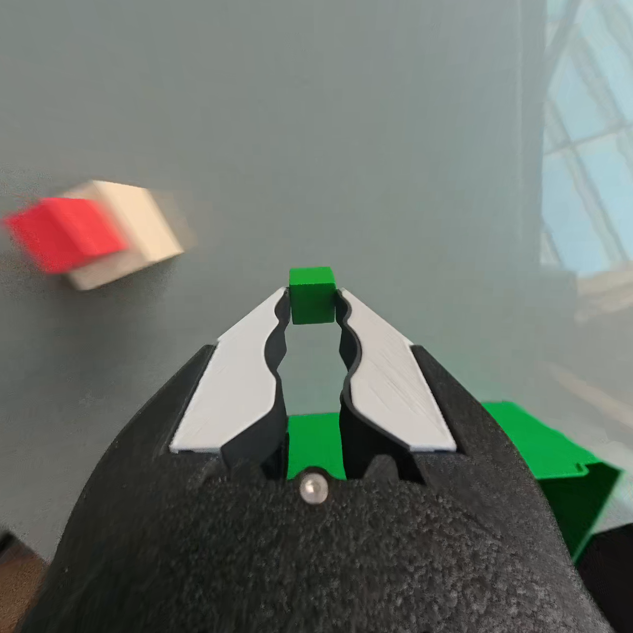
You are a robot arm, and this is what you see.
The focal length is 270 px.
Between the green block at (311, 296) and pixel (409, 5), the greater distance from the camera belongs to pixel (409, 5).
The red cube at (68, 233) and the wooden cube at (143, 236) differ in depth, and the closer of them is the red cube.
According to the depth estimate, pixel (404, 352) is 0.091 m from the camera.
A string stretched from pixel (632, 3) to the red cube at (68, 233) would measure 0.395 m.
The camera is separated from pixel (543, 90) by 0.201 m.
